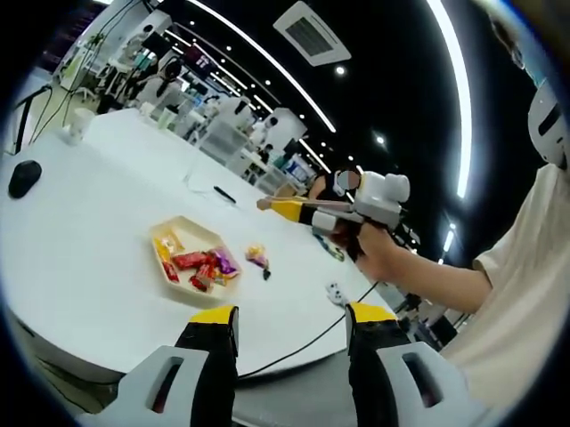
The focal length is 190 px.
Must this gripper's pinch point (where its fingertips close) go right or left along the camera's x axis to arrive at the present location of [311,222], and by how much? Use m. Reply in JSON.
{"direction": "right", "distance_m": 0.035}

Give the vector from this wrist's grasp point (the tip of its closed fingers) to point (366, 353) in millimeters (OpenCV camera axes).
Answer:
(35, 6, -66)

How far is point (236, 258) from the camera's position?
0.485 m

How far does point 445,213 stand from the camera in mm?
3426

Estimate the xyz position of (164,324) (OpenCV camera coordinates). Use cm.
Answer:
(-17.6, 15.1, 19.4)

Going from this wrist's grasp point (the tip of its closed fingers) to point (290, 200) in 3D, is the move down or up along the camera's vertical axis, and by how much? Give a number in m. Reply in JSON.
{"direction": "up", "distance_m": 0.076}

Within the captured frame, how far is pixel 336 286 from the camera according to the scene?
2.551 feet

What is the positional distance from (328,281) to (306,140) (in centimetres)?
547.2

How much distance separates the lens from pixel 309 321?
479mm

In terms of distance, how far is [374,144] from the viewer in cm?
401.1

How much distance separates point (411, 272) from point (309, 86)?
4568 millimetres

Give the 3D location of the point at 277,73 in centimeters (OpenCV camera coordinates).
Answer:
(-28.5, -381.5, 390.4)

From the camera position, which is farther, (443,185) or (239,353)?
(443,185)

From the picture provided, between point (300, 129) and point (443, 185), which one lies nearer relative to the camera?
point (443, 185)

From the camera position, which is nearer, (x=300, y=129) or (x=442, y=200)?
(x=442, y=200)

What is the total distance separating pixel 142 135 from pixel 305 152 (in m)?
5.363

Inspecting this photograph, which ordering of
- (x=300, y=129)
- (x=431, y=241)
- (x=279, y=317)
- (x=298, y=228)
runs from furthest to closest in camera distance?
(x=300, y=129)
(x=431, y=241)
(x=298, y=228)
(x=279, y=317)

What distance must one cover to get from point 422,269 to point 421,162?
4051 mm

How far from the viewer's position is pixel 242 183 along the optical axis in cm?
120.0

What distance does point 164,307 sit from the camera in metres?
0.217

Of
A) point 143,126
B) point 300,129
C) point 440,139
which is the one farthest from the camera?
point 300,129

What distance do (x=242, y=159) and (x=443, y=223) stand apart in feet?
16.079

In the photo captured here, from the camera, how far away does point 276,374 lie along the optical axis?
0.252m

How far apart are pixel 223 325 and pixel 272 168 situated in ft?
10.365

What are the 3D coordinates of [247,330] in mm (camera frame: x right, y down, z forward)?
(-78, 213, 306)

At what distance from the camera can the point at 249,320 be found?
1.092ft

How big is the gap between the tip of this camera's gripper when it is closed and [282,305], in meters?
0.381
